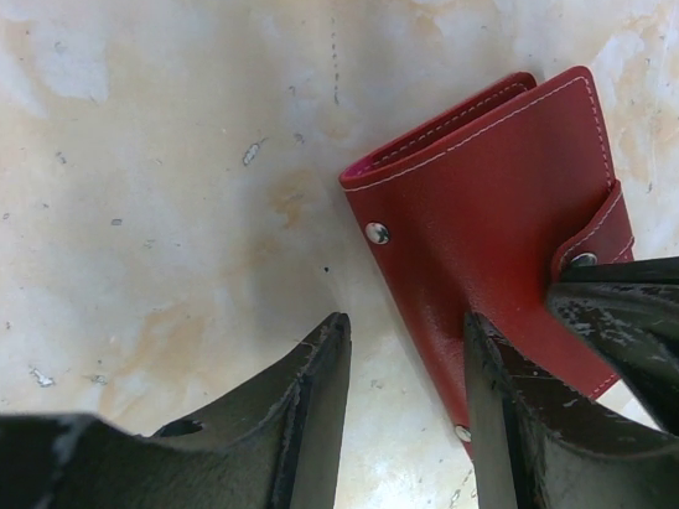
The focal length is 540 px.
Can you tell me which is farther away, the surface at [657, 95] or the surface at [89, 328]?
The surface at [657, 95].
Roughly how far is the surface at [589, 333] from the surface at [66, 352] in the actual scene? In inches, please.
5.2in.
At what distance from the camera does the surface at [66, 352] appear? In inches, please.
5.2in.
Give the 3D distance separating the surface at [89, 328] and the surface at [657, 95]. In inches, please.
7.5in.
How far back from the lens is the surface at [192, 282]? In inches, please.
5.5in.
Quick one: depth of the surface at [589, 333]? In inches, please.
5.5in.
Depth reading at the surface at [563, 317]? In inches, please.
5.8in.
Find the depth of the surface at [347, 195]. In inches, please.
5.5in.
